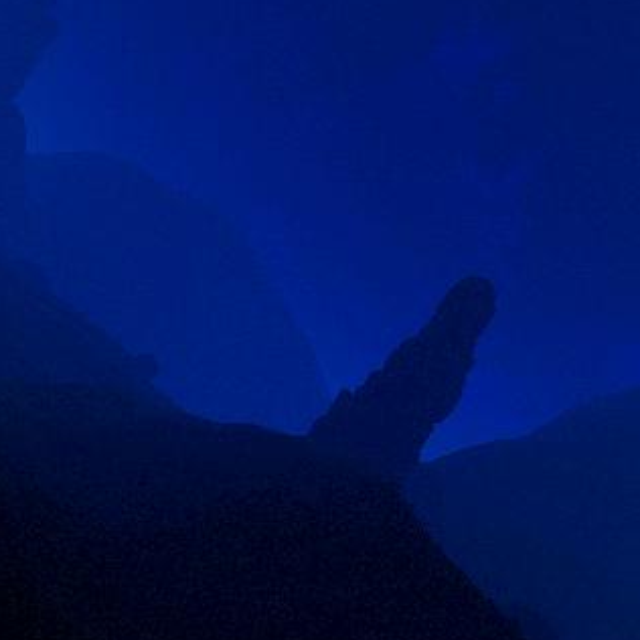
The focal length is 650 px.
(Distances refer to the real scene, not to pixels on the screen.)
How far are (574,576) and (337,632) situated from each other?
164 ft

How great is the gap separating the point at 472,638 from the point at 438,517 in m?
51.0

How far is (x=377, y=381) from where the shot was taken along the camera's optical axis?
73731mm

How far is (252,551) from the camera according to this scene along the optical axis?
119 feet

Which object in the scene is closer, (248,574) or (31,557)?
(31,557)

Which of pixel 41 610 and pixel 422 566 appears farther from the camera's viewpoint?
pixel 422 566

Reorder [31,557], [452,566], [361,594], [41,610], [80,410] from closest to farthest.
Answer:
[41,610] < [31,557] < [361,594] < [452,566] < [80,410]

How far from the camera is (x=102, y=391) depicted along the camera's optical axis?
67.6 m

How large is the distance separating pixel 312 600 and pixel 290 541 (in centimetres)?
496

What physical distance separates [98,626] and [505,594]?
5286cm

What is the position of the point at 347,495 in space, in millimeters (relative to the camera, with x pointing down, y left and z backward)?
(11427, -1825, -44787)

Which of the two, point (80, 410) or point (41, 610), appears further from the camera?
point (80, 410)

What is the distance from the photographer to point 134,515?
44695 millimetres

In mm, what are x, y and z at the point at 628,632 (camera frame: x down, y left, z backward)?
(28840, -28893, -64561)

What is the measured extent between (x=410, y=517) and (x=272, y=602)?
1288cm

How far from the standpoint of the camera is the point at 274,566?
115 feet

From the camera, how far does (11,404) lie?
56109 millimetres

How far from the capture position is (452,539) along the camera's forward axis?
78.0 metres

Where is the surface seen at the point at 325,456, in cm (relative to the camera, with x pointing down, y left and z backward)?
(1110, -43, -5559)

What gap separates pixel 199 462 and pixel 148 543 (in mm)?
17561

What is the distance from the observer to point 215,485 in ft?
164

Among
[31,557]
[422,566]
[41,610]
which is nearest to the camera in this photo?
[41,610]

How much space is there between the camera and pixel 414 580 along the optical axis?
34504mm
